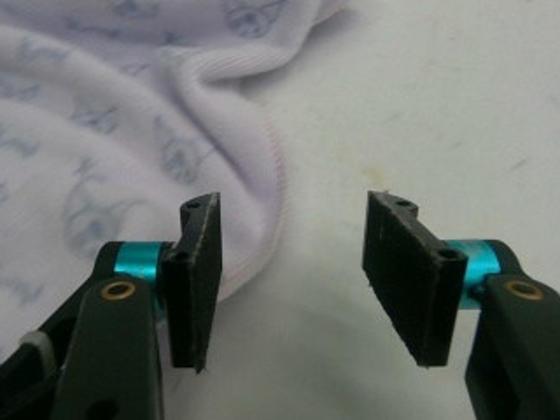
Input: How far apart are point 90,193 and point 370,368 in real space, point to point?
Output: Roughly 10.6 cm
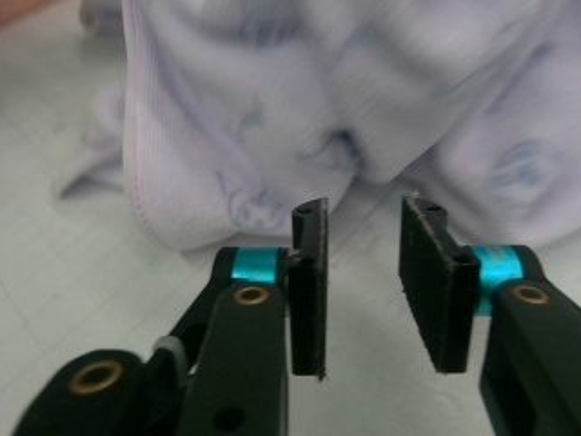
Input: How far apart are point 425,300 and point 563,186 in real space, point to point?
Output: Roughly 11.2 cm
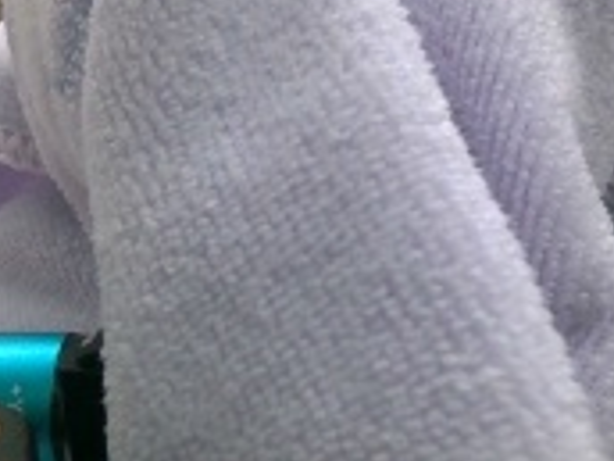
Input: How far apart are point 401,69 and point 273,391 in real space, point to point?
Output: Roughly 2.8 cm
